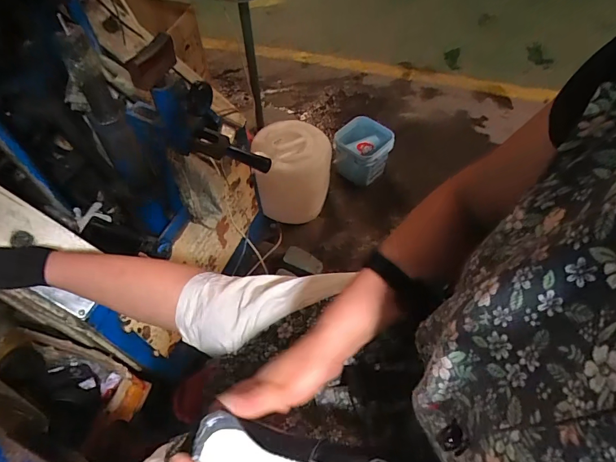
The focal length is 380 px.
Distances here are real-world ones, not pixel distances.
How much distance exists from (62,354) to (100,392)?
151 mm

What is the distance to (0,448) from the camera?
55.4 cm

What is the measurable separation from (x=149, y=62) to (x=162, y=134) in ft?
0.418

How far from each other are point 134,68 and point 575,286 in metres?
0.580

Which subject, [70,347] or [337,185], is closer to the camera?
[70,347]

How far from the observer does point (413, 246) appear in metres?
0.414

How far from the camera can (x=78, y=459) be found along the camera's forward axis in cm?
70.6

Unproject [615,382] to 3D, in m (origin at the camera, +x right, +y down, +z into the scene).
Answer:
(0.130, 0.064, 0.173)

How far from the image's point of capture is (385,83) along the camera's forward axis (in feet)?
7.180

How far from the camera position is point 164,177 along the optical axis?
0.858 metres

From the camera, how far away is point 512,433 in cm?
22.2

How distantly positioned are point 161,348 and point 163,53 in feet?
2.456

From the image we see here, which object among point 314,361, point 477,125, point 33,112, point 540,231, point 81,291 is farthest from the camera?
point 477,125

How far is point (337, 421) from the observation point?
51.1 centimetres

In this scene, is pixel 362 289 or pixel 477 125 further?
pixel 477 125

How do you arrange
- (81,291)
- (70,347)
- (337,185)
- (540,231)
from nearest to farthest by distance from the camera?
1. (540,231)
2. (81,291)
3. (70,347)
4. (337,185)

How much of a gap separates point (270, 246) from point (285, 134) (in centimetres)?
43.8

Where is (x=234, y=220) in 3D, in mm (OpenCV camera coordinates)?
(-233, -34, 1191)

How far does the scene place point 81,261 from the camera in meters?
0.610

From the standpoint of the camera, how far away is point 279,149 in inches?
56.34

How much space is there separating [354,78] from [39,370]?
6.722 feet

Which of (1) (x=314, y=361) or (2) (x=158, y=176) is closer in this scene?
(1) (x=314, y=361)

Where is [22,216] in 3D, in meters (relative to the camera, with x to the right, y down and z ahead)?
(-0.544, -0.028, 0.703)
